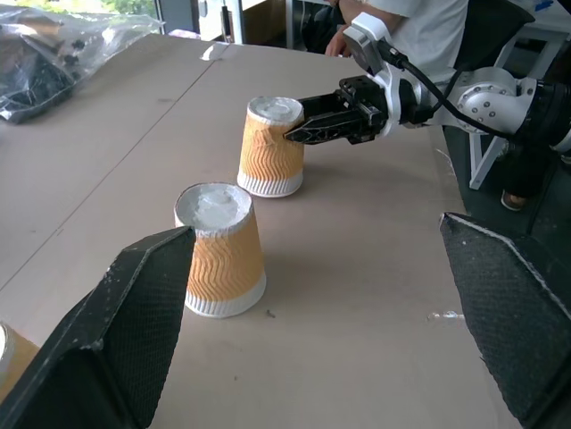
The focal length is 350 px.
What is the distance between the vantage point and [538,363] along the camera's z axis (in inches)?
2.49

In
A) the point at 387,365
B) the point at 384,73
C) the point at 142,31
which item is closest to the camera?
the point at 387,365

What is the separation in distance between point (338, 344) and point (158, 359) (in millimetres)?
211

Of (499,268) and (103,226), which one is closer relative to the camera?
(499,268)

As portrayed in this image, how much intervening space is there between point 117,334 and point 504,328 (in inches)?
2.99

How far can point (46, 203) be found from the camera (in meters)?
0.35

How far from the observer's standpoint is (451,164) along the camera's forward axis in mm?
437

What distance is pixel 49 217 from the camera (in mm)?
341

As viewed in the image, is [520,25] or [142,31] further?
[520,25]

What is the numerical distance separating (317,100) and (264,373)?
0.26 metres

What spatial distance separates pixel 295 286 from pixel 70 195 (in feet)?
0.85

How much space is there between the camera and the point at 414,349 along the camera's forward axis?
0.858 ft

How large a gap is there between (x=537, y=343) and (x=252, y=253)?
0.661ft

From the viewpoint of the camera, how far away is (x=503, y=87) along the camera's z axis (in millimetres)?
342

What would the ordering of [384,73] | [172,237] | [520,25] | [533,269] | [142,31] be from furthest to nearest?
[520,25] → [142,31] → [384,73] → [172,237] → [533,269]

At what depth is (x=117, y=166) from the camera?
1.328 ft

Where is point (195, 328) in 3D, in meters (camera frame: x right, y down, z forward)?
(-0.068, 0.085, 0.264)

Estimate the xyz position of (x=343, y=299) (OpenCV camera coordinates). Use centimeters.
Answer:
(4.8, 6.9, 29.0)

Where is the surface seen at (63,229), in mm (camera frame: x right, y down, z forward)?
(-211, 13, 331)

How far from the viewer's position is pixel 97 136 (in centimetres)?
44.6

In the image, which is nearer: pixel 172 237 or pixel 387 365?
pixel 172 237

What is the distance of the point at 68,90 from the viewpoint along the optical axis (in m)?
0.52

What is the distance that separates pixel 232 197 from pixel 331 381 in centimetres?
14.4
